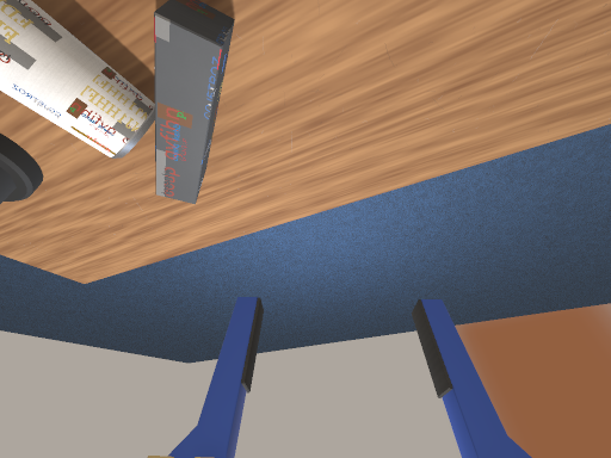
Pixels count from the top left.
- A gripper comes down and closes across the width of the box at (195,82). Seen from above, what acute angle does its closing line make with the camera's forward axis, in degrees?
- 65°
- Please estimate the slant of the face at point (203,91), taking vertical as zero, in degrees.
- 90°
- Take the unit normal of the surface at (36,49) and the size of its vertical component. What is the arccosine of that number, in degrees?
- 53°
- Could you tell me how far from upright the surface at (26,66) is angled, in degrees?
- 60°
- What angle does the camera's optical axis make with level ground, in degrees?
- 37°
